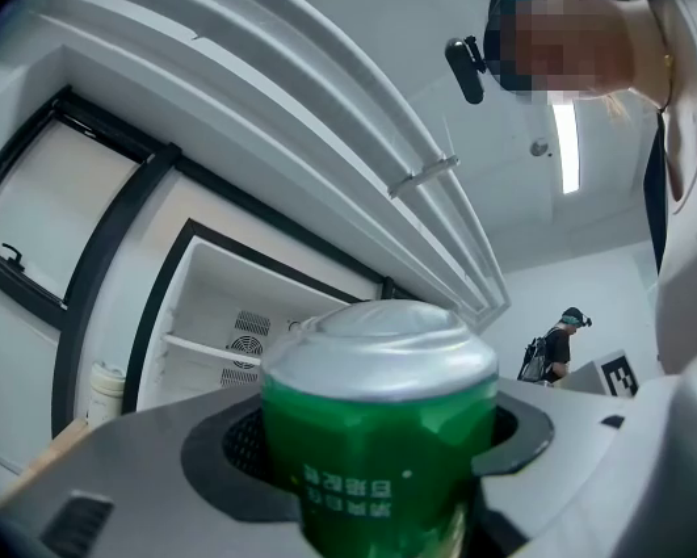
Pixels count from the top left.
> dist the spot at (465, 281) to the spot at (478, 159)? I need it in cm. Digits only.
143.8
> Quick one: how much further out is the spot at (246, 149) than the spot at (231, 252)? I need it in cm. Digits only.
42.4
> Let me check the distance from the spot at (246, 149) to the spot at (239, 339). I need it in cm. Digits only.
78.0
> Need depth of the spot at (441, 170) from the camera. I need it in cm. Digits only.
81.1
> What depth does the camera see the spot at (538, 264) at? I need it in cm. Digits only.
209.8
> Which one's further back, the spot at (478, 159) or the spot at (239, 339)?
spot at (478, 159)
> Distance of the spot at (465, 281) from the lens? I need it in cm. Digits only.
191.4
